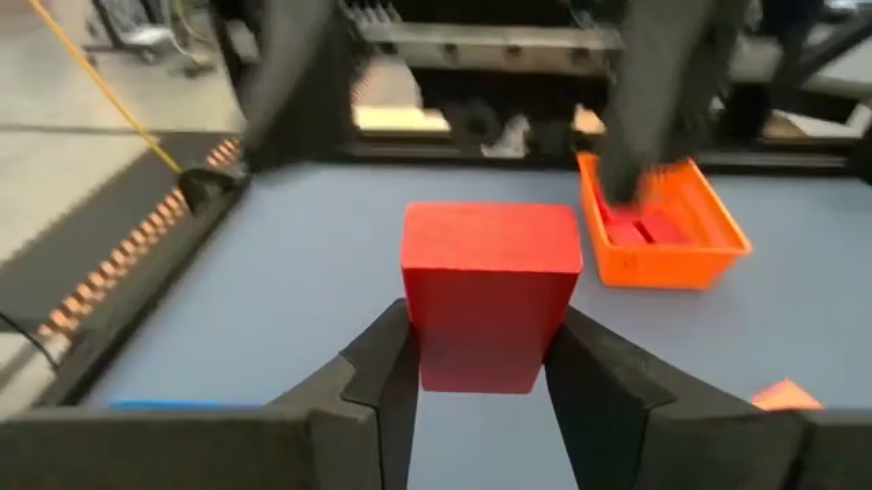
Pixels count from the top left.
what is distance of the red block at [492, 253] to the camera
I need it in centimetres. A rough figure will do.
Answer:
Approx. 8 cm
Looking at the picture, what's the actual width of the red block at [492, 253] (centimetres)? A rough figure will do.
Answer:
Approx. 3 cm
